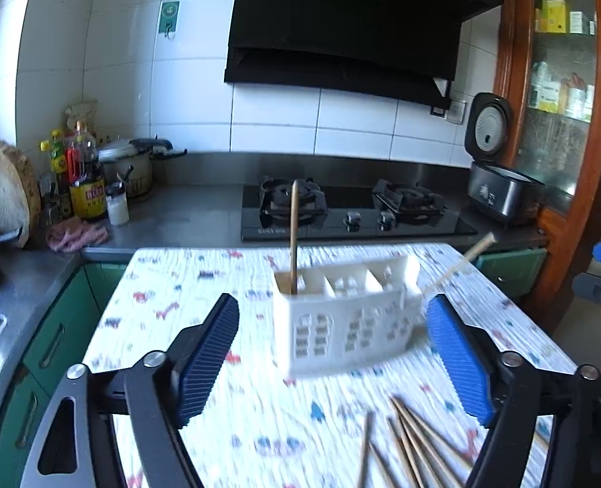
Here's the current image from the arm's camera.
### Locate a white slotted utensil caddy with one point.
(348, 312)

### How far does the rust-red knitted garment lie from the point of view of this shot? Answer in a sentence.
I'd need a view that shows the rust-red knitted garment, and this one doesn't.

